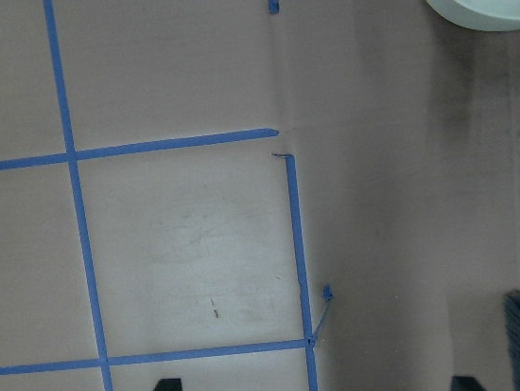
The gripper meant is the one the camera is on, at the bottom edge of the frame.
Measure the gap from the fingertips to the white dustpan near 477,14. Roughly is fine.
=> The gap is 44 cm.
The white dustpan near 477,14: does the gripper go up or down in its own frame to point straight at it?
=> It's up in the gripper's frame.
